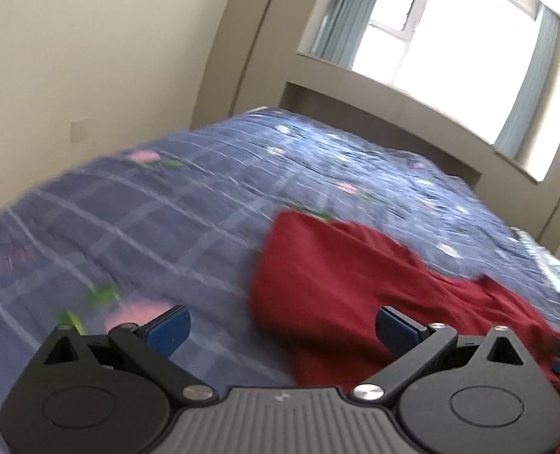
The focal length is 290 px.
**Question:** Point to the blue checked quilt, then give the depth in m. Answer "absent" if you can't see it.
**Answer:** (143, 221), 0.24 metres

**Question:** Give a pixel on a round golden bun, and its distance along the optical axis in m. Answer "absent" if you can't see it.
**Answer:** absent

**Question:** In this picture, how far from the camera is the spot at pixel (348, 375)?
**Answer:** 0.17 metres

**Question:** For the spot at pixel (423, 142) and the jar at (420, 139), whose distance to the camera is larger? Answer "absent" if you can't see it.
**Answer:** absent

